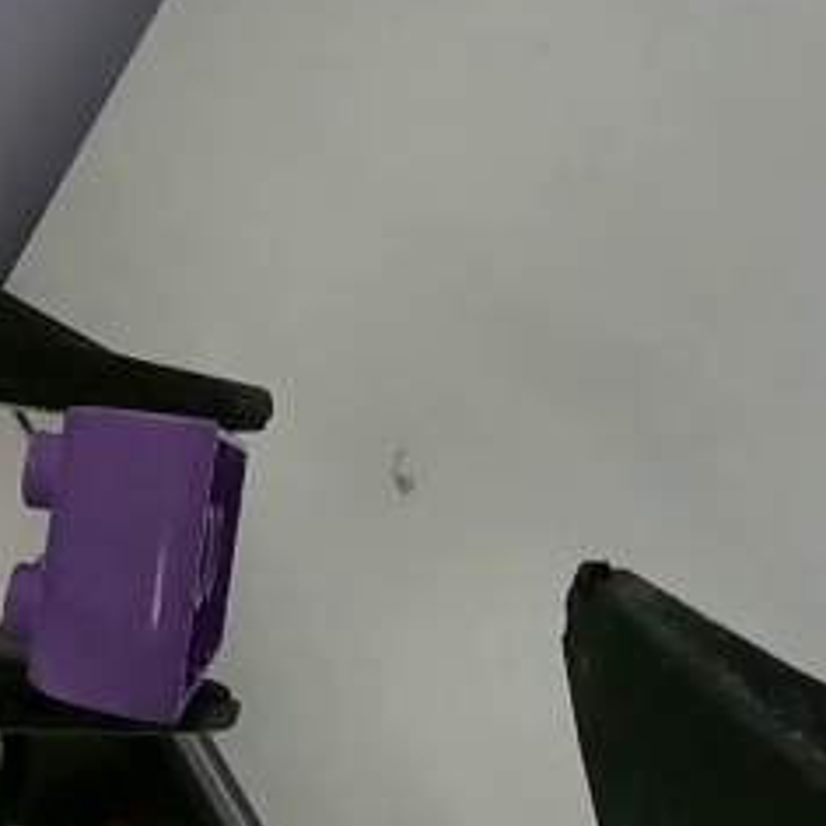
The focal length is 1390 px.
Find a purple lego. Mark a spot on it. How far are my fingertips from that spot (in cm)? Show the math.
Where the fingertips would meet: pixel (229, 594), depth ≈ 14.9 cm
Purple lego: pixel (138, 558), depth ≈ 14.8 cm
Forward = object depth - fingertip depth = 14.8 - 14.9 = -0.1 cm
Right of the fingertips ≈ -1.0 cm
Down from the fingertips ≈ -0.4 cm
Total distance = sqrt(forward^2 + right^2 + down^2) = sqrt((-0.1)^2 + (-1.0)^2 + (-0.4)^2) = 1.1 cm
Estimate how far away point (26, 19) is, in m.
0.68
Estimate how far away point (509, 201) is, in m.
0.49
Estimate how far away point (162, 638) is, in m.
0.14
